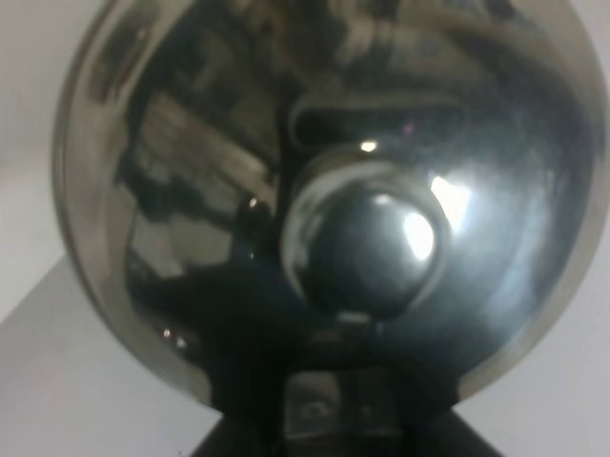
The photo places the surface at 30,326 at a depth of 33cm.
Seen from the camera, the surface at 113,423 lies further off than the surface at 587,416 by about 5cm.
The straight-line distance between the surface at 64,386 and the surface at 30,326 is 4cm.
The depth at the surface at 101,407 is 33cm.
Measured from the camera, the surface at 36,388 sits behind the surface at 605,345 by 6cm.
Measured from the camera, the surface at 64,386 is 33cm away.
